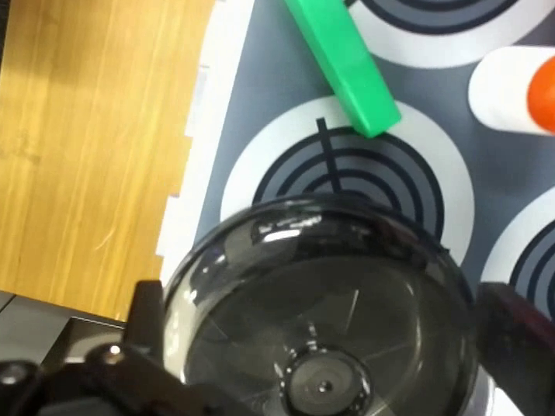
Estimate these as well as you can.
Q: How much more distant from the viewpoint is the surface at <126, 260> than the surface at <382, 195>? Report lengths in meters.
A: 0.537
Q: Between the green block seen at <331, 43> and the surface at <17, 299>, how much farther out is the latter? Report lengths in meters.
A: 0.771
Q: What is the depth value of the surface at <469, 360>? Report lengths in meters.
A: 0.205
